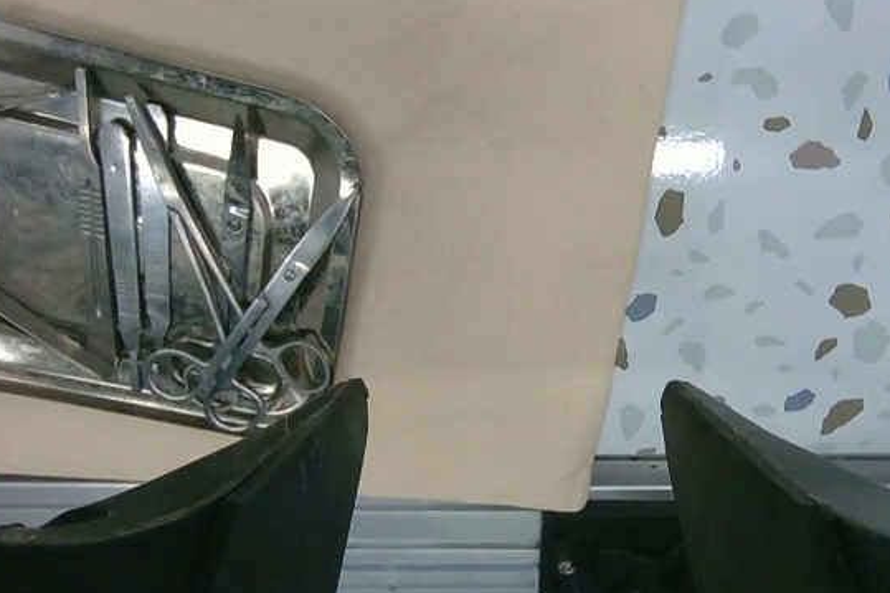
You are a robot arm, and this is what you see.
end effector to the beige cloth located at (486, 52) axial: 14.8 centimetres
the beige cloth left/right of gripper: left
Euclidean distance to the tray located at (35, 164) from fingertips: 23.1 centimetres
